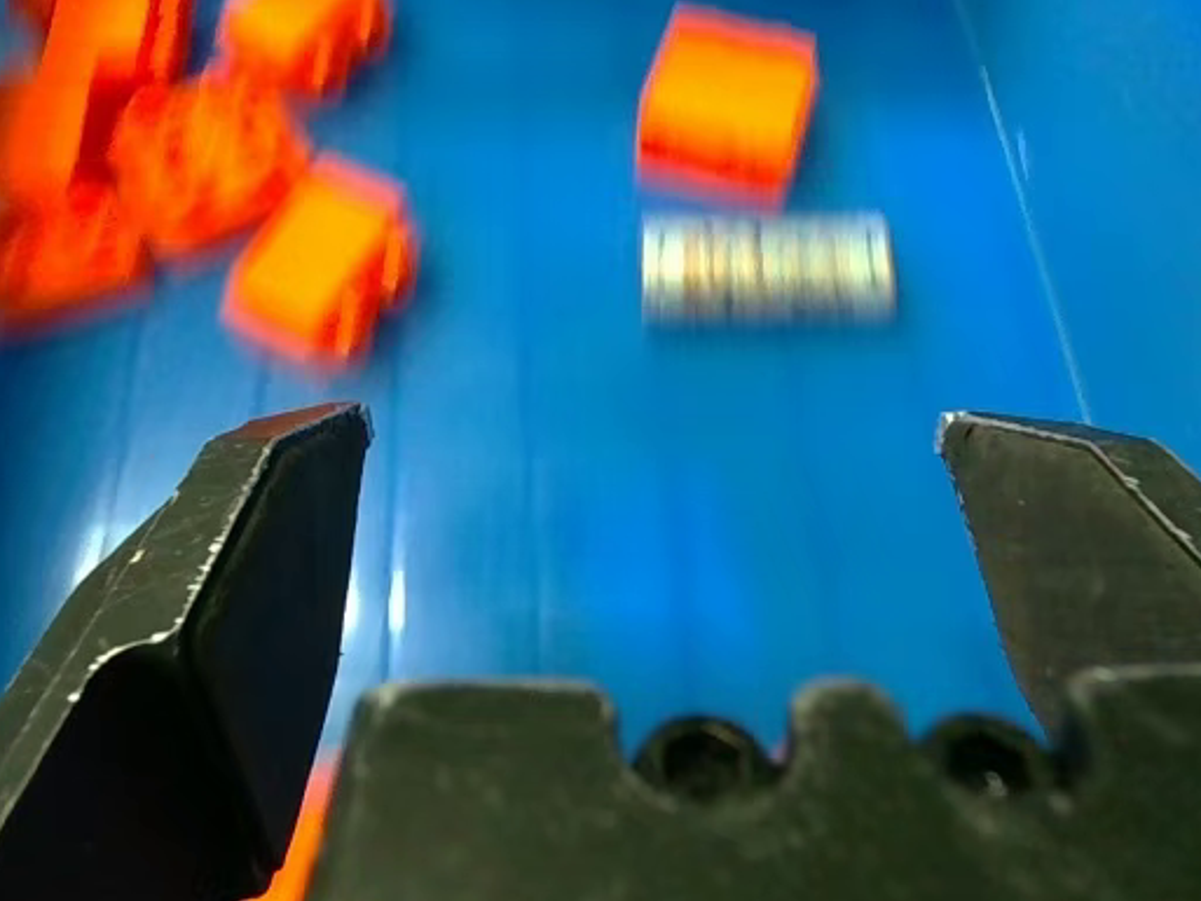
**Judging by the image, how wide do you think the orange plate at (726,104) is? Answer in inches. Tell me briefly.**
1.2in, roughly.

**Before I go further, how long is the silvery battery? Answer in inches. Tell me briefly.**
close to 1.8in

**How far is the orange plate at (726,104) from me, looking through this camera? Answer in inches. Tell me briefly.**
Close to 6.9in.

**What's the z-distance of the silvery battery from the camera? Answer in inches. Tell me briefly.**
6.6in, roughly.

